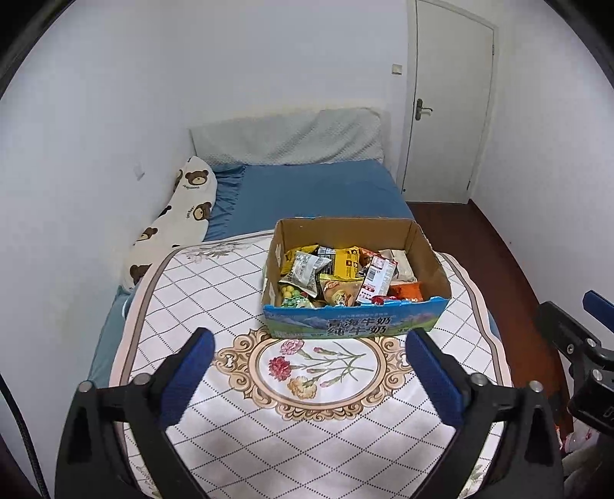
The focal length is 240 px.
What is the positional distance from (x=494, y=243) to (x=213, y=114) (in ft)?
8.864

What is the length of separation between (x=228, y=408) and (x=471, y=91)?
2.511 meters

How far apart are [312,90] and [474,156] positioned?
1658 mm

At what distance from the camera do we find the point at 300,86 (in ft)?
4.570

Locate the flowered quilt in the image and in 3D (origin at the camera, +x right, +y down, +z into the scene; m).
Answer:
(215, 292), at (-0.209, 0.069, 0.491)

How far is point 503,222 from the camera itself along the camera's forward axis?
1.606m

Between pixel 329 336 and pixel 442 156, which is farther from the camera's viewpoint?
pixel 442 156

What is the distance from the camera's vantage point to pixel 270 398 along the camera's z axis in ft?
1.182

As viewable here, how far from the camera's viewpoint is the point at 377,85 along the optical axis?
1367 mm

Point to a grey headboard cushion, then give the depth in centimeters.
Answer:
(288, 138), 164.0 centimeters

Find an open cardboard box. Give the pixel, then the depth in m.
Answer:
[357,324], 0.395 m

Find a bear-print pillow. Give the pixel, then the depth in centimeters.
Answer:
[173, 227], 117.5 centimeters

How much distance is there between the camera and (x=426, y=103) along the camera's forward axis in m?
1.435

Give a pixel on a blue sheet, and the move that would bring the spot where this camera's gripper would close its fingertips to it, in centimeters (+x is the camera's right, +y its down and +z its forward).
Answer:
(319, 192), offset (6.3, -47.4, 132.0)

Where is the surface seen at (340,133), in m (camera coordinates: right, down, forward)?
(0.240, -0.992, 1.615)

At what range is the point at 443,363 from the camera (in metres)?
0.074

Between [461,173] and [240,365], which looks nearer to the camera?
[240,365]

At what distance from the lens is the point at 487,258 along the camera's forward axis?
1574 millimetres

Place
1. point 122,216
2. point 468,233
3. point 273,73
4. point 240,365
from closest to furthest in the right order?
1. point 240,365
2. point 122,216
3. point 273,73
4. point 468,233

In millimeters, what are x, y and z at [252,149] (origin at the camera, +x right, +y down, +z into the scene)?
(-451, -893, 1684)

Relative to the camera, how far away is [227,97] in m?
1.400

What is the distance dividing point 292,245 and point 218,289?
0.689ft
